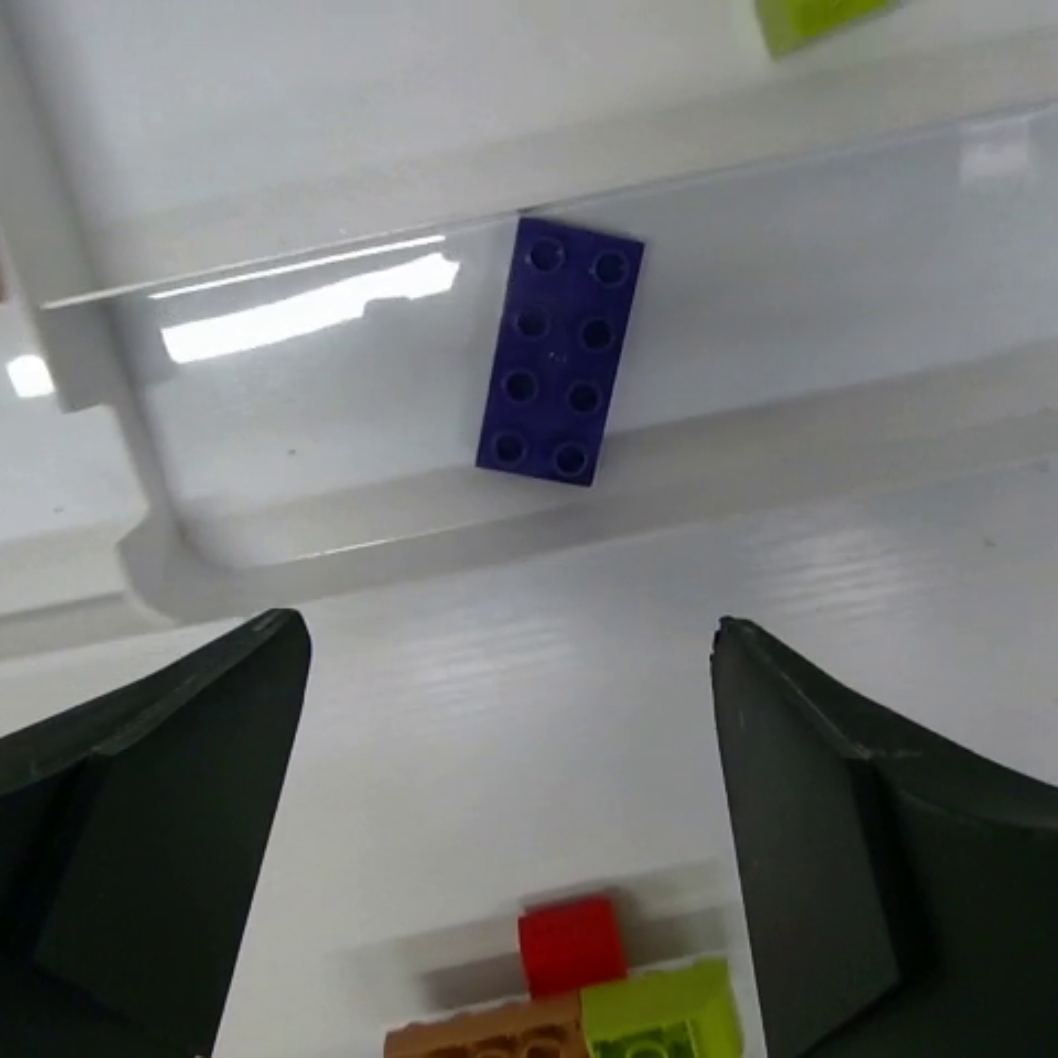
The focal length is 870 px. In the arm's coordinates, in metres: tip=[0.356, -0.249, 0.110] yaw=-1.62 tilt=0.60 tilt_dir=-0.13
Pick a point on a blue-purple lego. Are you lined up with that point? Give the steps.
Blue-purple lego: pixel (569, 292)
Going straight down, the gripper lands at: (493, 501)
Offset right in the picture ≈ 0.018 m
Offset up in the picture ≈ 0.056 m
Picture right, in the arm's axes = (cos(yaw), sin(yaw)) = (cos(-1.62), sin(-1.62)) = (-0.049, -0.999)
Picture up, in the arm's axes = (-sin(yaw), cos(yaw)) = (0.999, -0.049)
Move = offset right × picture right + offset up × picture up = 0.018 × (-0.049, -0.999) + 0.056 × (0.999, -0.049) = (0.055, -0.021) m
New position = tip + move = (0.356, -0.249) + (0.055, -0.021) = (0.411, -0.270) m
Length of the move = √(0.055² + (-0.021)²) = 0.059 m
Lined up (within 0.02 m)? 0.059 ≥ 0.02, so no
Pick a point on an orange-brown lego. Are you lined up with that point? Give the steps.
Orange-brown lego: pixel (545, 1026)
Going straight down, the gripper lands at: (493, 501)
Offset right in the picture ≈ 0.015 m
Offset up in the picture ≈ -0.162 m
Picture right, in the arm's axes = (cos(yaw), sin(yaw)) = (cos(-1.62), sin(-1.62)) = (-0.049, -0.999)
Picture up, in the arm's axes = (-sin(yaw), cos(yaw)) = (0.999, -0.049)
Move = offset right × picture right + offset up × picture up = 0.015 × (-0.049, -0.999) + (-0.162) × (0.999, -0.049) = (-0.163, -0.007) m
New position = tip + move = (0.356, -0.249) + (-0.163, -0.007) = (0.193, -0.256) m
Length of the move = √((-0.163)² + (-0.007)²) = 0.163 m
Lined up (within 0.02 m)? 0.163 ≥ 0.02, so no
